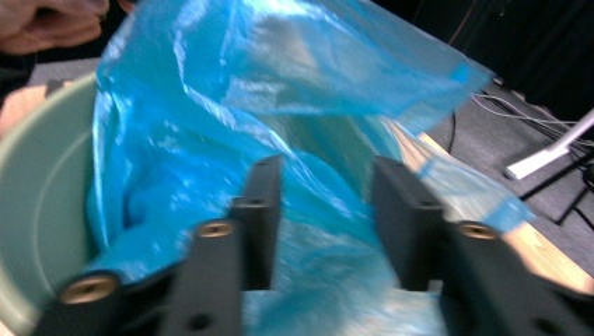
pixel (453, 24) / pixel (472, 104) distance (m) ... 0.6
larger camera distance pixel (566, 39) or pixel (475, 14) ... pixel (566, 39)
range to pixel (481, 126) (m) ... 1.6
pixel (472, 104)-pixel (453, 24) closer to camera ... pixel (453, 24)
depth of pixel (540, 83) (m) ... 1.7
